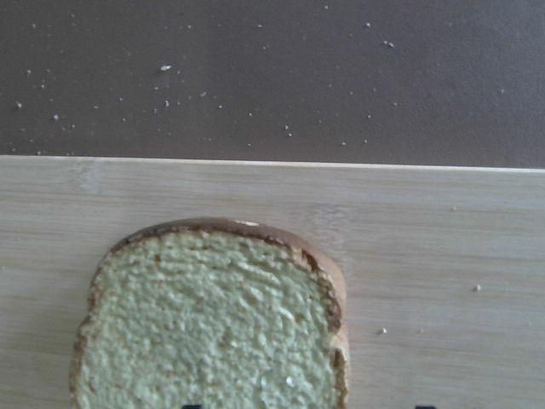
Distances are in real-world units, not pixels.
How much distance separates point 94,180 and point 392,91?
5.51 inches

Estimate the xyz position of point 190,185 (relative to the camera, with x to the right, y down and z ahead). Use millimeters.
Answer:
(-37, -8, 173)

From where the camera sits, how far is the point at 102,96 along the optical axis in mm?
194

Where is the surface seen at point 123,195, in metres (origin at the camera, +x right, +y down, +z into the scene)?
(-0.068, -0.003, 0.177)

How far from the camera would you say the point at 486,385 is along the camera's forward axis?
0.527ft

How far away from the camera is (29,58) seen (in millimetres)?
198

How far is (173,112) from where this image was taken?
18.9 cm

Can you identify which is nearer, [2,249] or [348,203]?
[348,203]

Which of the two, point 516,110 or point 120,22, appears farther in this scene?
point 120,22

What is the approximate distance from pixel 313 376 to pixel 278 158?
9.4 cm

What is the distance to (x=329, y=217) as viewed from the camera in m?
0.166

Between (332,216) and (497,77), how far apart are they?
9.4cm

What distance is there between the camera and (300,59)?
180 mm

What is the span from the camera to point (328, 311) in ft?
0.487

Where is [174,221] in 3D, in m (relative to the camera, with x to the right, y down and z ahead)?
(-0.040, 0.007, 0.158)

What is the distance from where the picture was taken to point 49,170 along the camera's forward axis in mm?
181

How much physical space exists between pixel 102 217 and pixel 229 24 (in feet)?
0.351

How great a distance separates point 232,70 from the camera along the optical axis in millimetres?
185

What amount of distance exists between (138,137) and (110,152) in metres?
0.016

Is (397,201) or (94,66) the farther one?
(94,66)

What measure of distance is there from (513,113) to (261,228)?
119 mm
